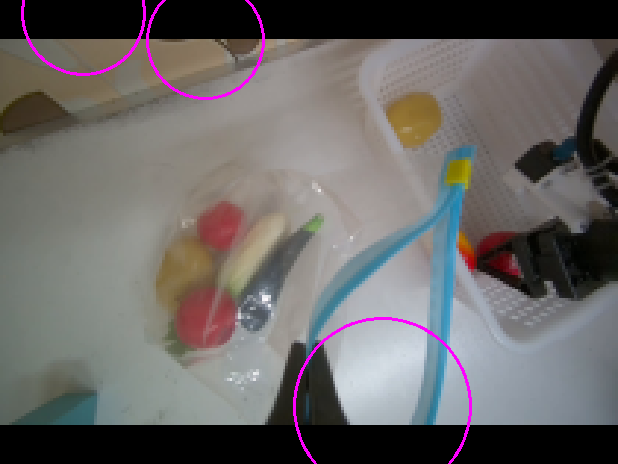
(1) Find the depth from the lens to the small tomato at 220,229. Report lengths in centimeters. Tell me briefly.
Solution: I'd say 26.0 cm.
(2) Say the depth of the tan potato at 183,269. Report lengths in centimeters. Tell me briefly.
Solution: Its depth is about 25.2 cm.
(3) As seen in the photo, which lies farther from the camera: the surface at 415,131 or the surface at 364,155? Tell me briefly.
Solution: The surface at 364,155 is deeper.
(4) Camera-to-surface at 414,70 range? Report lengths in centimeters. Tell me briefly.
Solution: 29.0 cm.
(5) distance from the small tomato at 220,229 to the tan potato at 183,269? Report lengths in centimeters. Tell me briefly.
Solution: ~6.0 cm
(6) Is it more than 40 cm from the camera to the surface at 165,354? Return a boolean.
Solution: false
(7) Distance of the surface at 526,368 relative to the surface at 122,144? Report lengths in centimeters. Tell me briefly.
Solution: It comes to 67.8 cm.
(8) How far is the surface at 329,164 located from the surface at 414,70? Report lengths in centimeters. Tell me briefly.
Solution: Best guess: 16.1 cm.
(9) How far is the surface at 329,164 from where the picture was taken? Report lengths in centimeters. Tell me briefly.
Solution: About 34.0 cm.
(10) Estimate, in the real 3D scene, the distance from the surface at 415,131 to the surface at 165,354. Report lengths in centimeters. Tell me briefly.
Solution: Just about 44.6 cm.
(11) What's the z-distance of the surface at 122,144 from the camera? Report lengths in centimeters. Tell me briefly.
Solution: Its depth is about 32.3 cm.
